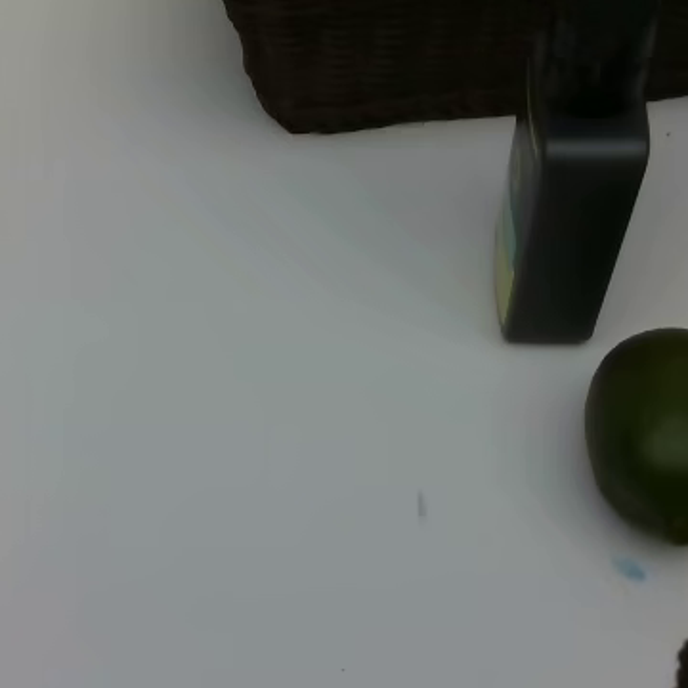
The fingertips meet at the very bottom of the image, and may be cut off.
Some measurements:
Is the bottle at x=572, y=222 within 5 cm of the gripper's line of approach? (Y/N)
N.
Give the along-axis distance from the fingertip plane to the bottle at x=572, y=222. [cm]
27.8 cm.
